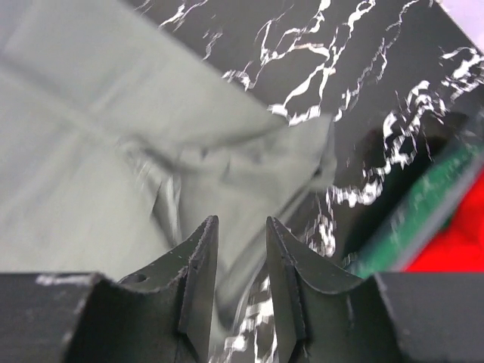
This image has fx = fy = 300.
Prompt: If the image centre were the origin and the x-axis pointed right, would the red cloth at 456,249's x value be negative or positive?
Response: positive

Prompt: Poking the grey cloth at 128,141 so it moves away from the image's vertical centre line: right or left side?
Response: right

